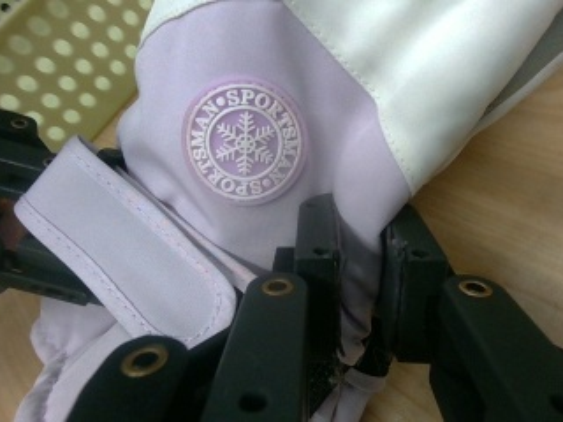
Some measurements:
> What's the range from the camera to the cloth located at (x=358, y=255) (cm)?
9.1 cm or so.
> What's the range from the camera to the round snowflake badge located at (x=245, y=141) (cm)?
8.5 cm or so.
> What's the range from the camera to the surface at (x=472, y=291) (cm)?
6.8 cm or so.
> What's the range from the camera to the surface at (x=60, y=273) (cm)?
12.2 cm or so.
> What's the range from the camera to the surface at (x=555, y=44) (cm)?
7.6 cm or so.
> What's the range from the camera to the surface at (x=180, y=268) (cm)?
8.7 cm or so.
